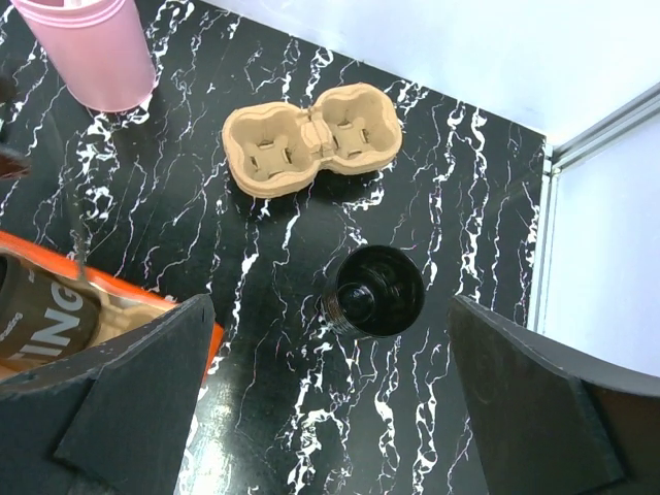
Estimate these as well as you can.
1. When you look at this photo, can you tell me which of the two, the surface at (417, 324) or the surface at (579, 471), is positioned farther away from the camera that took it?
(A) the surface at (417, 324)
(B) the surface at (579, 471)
(A)
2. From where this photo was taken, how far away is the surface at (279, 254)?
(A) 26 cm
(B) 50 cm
(B)
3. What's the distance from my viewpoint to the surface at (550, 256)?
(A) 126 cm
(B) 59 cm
(B)
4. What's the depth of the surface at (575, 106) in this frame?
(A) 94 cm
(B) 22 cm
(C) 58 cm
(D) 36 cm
(C)
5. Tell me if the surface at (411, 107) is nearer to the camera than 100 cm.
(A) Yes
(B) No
(A)
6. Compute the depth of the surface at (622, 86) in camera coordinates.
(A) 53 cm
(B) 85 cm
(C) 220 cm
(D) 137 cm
(A)
